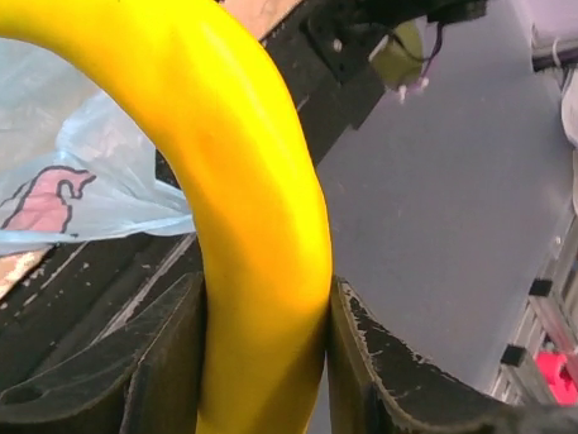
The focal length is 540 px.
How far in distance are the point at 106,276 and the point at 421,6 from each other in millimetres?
342

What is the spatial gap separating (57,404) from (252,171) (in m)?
0.06

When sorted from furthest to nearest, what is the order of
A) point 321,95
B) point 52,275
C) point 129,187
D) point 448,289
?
point 448,289 > point 321,95 > point 52,275 > point 129,187

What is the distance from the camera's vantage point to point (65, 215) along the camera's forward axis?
251mm

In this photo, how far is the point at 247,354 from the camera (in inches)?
4.70

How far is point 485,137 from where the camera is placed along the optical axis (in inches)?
26.93

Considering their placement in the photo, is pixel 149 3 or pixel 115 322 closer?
pixel 149 3

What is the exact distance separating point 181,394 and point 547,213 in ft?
2.67

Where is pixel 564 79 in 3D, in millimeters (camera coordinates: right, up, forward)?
(439, 219, 846)

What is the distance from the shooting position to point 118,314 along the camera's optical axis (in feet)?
1.20

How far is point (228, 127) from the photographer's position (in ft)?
0.34

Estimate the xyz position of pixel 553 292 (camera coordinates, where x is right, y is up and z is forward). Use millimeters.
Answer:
(375, -108, 769)

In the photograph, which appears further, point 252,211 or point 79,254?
point 79,254

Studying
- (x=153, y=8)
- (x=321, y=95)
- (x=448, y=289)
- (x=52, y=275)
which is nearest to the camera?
(x=153, y=8)

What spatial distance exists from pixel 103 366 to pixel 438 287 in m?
0.57

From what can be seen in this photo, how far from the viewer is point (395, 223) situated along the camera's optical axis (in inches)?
22.23

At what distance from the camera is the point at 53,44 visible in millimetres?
109

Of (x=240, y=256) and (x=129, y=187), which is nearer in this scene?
(x=240, y=256)

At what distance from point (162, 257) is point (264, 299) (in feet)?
0.94

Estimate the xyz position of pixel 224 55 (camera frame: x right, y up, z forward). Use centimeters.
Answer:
(-1.2, 3.0, 10.1)

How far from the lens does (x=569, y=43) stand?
0.75m

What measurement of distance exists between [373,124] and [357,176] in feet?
0.19

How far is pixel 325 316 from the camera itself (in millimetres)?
123
